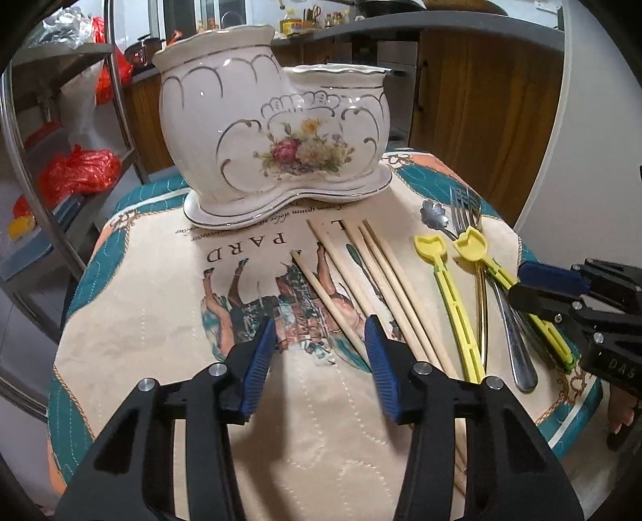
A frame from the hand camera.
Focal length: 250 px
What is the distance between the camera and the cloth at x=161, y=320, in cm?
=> 13.4
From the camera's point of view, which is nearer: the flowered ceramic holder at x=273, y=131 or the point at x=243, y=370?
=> point at x=243, y=370
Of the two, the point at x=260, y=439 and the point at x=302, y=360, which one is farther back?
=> point at x=302, y=360
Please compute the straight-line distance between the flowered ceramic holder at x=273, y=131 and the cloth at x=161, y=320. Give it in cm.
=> 14.0
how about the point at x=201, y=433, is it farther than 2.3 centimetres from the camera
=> yes
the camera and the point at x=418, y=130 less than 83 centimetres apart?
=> yes
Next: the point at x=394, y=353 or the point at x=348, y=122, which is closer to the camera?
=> point at x=394, y=353
